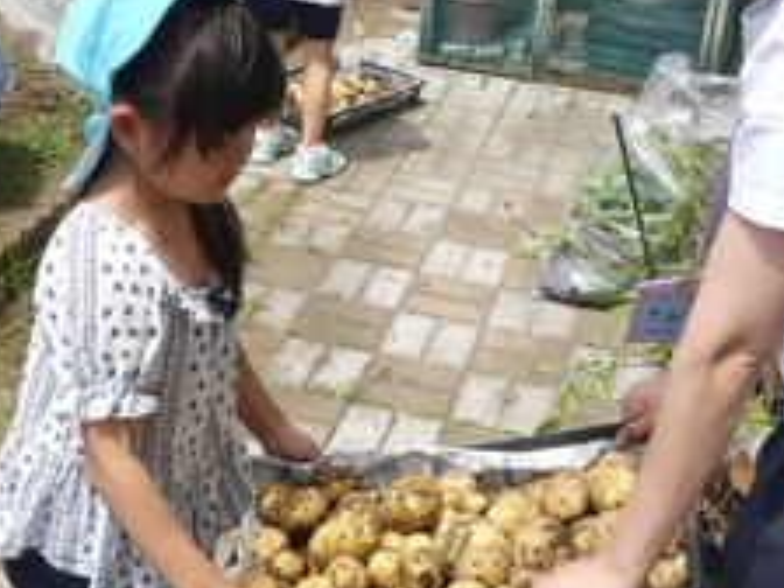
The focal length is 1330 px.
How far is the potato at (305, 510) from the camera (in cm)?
261.4
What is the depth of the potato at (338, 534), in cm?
254.1
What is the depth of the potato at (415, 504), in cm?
261.4
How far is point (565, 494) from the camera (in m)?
2.53
